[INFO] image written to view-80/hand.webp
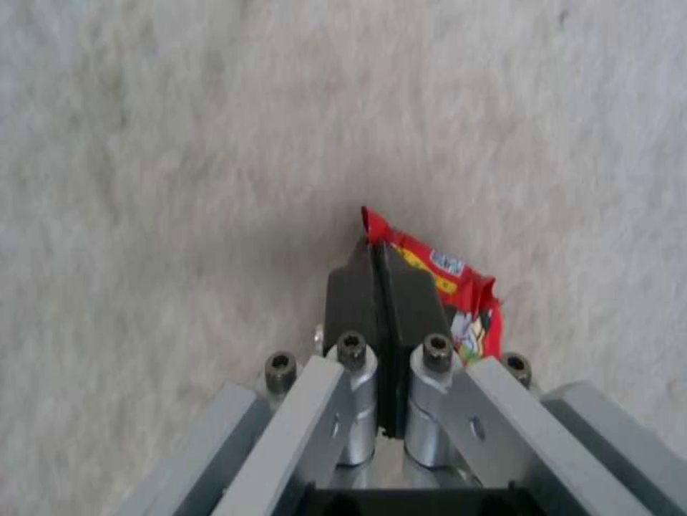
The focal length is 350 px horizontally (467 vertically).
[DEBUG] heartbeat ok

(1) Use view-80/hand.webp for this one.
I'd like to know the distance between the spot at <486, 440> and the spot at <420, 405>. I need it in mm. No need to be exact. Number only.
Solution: 22
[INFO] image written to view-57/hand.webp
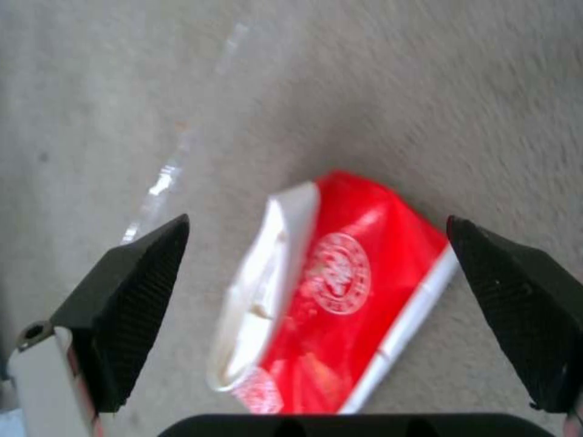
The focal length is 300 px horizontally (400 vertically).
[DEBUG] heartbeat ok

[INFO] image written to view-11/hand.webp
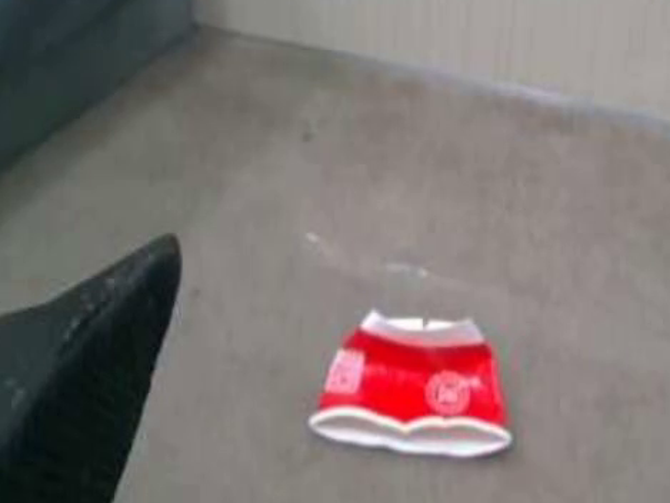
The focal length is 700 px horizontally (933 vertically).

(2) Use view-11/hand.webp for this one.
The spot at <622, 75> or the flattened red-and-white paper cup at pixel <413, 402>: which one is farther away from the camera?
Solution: spot at <622, 75>
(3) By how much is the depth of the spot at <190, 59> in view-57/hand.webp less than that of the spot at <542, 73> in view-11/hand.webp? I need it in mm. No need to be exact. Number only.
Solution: 816
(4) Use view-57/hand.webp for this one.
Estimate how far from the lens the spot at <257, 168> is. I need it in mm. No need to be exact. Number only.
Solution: 224
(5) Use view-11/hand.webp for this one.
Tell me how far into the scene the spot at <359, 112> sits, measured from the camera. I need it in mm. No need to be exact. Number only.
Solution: 1043
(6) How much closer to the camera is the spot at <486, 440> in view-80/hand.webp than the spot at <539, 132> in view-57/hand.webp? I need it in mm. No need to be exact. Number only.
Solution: 66
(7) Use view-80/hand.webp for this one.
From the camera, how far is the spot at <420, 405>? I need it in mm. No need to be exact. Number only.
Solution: 94
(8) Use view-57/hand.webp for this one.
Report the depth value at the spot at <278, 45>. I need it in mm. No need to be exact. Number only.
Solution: 211
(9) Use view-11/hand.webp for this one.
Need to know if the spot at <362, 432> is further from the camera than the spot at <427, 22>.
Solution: No
